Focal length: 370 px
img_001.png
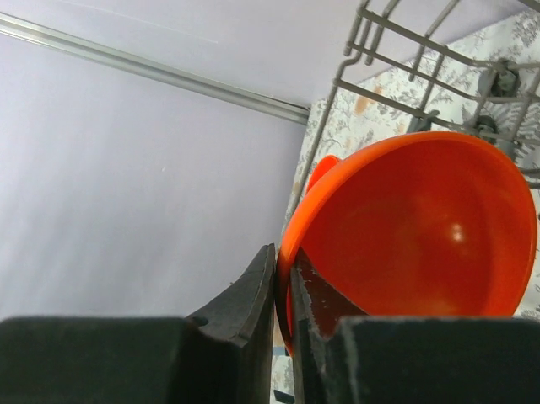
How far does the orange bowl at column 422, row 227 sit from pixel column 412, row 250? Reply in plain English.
A straight line from pixel column 412, row 250 to the orange bowl at column 422, row 227 would be 0.012 m long.

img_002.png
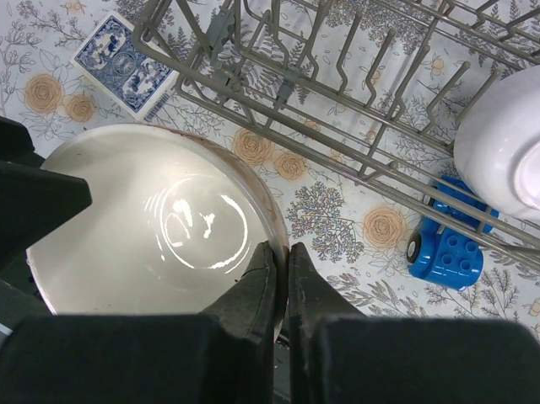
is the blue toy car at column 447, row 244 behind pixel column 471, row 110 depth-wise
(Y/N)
Y.

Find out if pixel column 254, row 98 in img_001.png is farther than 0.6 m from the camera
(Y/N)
Y.

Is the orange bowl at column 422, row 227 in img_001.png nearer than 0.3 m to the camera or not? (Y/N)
Y.

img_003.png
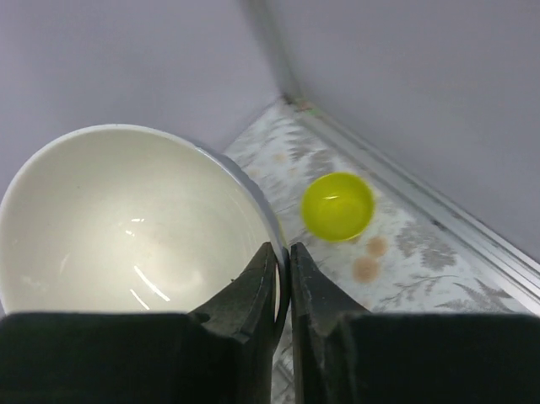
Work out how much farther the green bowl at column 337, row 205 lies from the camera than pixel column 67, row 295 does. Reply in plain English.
From the camera, the green bowl at column 337, row 205 is more distant than pixel column 67, row 295 by 0.428 m.

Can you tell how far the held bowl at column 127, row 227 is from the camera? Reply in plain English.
From the lens, the held bowl at column 127, row 227 is about 0.179 m away.

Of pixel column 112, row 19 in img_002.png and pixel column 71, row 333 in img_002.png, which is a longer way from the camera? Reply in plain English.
Between pixel column 112, row 19 in img_002.png and pixel column 71, row 333 in img_002.png, the one lying at greater depth is pixel column 112, row 19 in img_002.png.

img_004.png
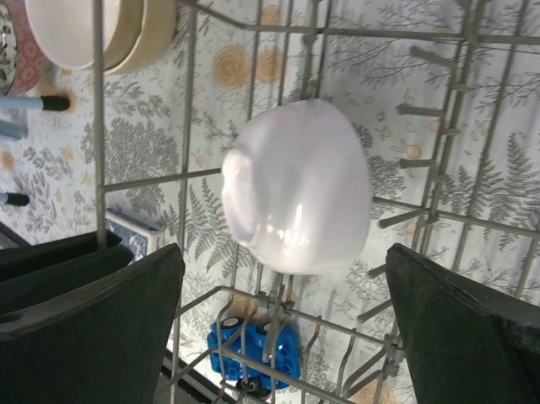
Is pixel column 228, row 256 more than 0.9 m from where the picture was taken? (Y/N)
N.

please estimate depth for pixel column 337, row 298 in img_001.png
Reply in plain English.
Measured from the camera, pixel column 337, row 298 in img_001.png is 0.087 m away.

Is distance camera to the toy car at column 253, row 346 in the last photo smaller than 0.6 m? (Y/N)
Y.

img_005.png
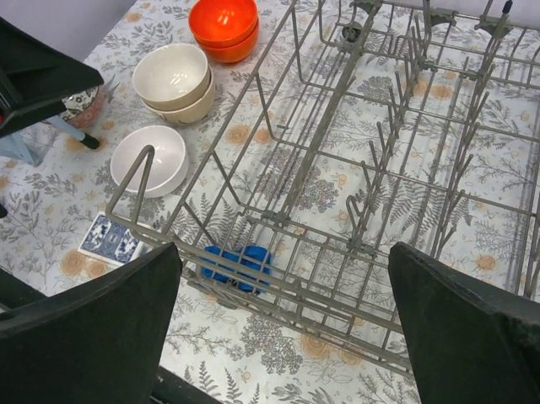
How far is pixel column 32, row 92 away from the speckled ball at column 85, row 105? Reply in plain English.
A string stretched from pixel column 32, row 92 to the speckled ball at column 85, row 105 would measure 0.335 m.

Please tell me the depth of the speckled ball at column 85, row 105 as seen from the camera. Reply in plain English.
The distance between the lens and the speckled ball at column 85, row 105 is 0.586 m.

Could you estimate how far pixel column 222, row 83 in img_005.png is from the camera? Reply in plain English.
Pixel column 222, row 83 in img_005.png appears at a camera distance of 0.632 m.

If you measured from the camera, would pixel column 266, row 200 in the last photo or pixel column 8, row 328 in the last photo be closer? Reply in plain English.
Between pixel column 8, row 328 in the last photo and pixel column 266, row 200 in the last photo, the nearer to the camera turns out to be pixel column 8, row 328 in the last photo.

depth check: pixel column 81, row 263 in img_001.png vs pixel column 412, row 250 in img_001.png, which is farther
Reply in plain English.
Between pixel column 81, row 263 in img_001.png and pixel column 412, row 250 in img_001.png, the object deeper in the scene is pixel column 81, row 263 in img_001.png.

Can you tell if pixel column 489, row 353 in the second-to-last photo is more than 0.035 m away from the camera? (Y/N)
Y.

